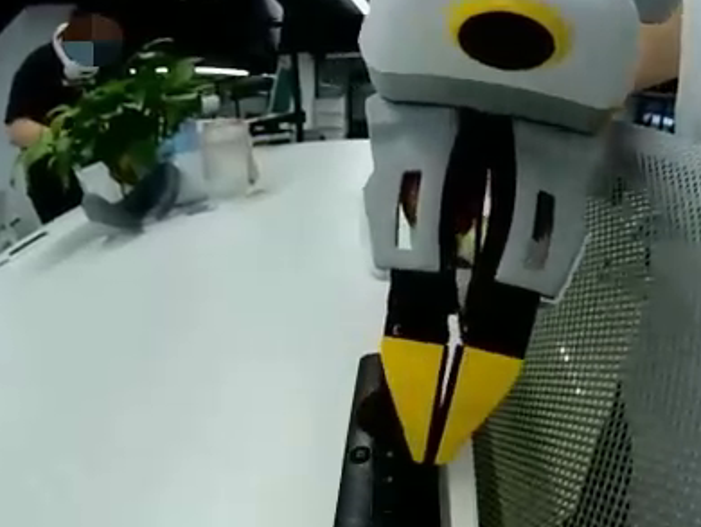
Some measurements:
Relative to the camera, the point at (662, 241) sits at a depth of 12.9 centimetres.
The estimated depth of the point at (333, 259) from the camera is 35.0 centimetres.
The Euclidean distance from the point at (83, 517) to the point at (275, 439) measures 10.8 centimetres.
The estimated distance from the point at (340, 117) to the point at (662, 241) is 576.2 centimetres.
